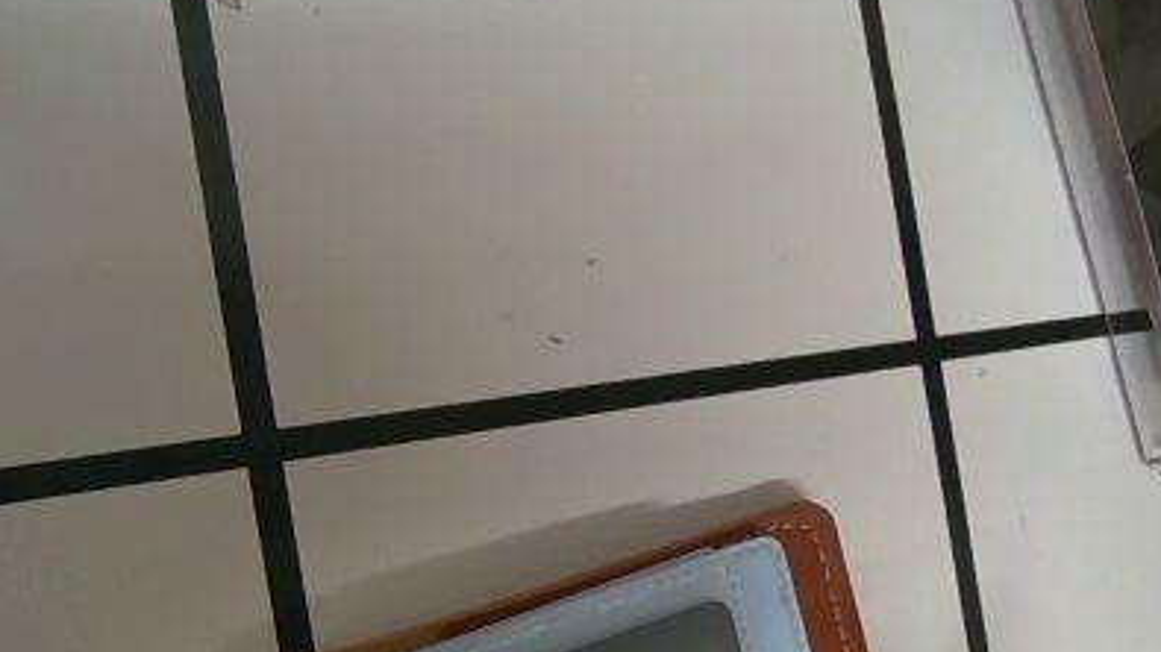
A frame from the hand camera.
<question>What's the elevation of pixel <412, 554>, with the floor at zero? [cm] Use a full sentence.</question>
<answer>Pixel <412, 554> is 0.0 cm above the floor.</answer>
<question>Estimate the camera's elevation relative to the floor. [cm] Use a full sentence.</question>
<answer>The lens's height over the floor is 14.8 cm.</answer>
